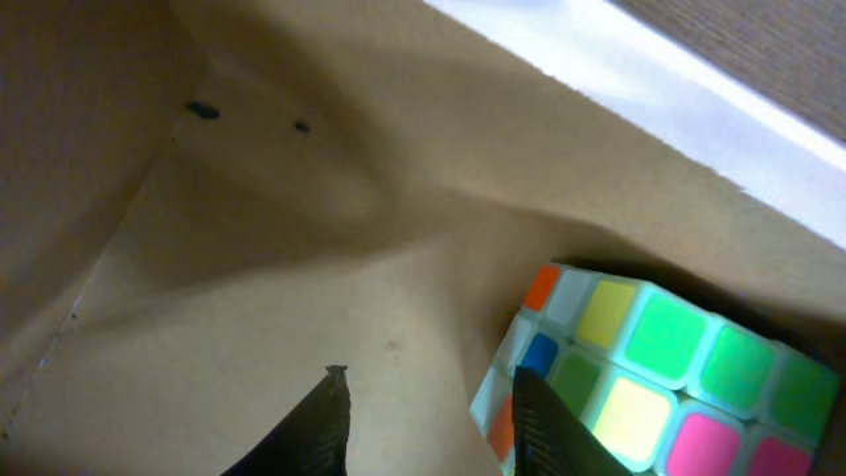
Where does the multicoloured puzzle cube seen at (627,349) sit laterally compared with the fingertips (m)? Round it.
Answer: 0.04m right, approximately.
